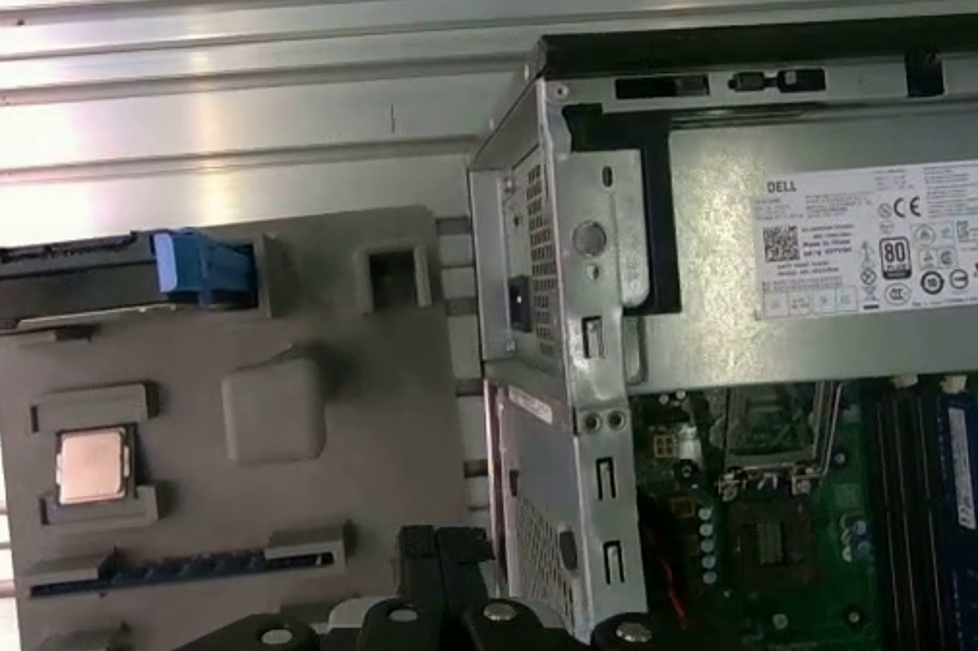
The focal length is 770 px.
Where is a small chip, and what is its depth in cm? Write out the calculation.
Location: (93, 460)
Edge pixels: (57, 470), (129, 462)
Size in the image = √((129 - 57)² + (470 - 462)²) = 72 px
Real size ≈ 3.3 cm
Depth = focal length · real size / size in the image = 770 · 3.3 / 72 = 35.3 cm
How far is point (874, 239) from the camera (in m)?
0.223
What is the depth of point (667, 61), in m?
0.213
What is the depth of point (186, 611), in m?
0.362
